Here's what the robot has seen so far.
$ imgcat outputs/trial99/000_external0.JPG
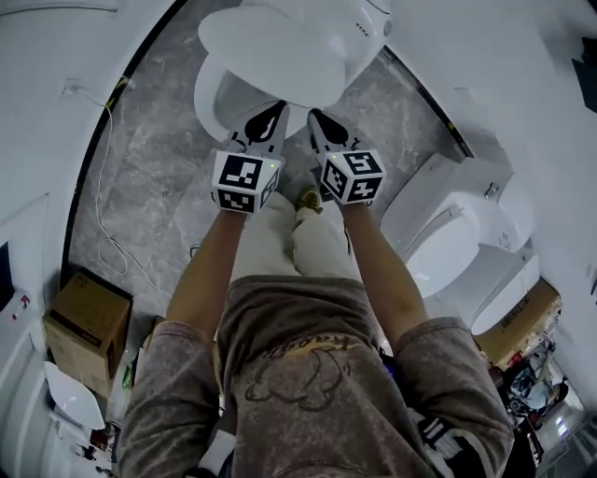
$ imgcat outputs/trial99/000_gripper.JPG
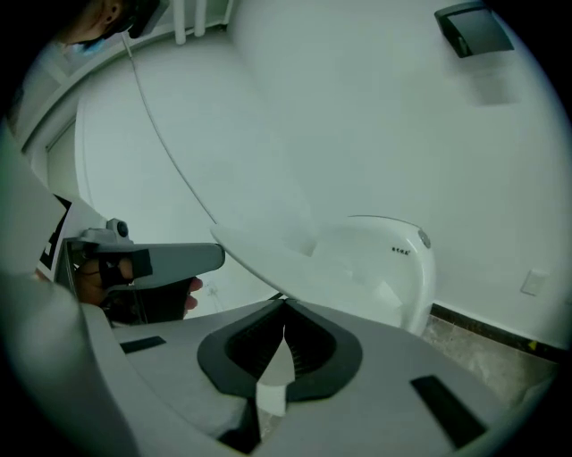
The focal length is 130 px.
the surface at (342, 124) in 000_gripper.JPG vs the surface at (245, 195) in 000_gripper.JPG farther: The surface at (245, 195) in 000_gripper.JPG
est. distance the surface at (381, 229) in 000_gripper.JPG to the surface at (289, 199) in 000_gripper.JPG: 77.6 cm
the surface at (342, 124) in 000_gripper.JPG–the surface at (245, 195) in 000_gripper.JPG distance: 69.8 cm
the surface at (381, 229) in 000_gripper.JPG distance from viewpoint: 30.0 cm
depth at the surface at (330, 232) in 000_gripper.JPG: 47.3 cm
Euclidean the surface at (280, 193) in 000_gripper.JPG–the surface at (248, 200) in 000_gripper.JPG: 23.8 cm
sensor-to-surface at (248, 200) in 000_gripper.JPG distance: 88.7 cm
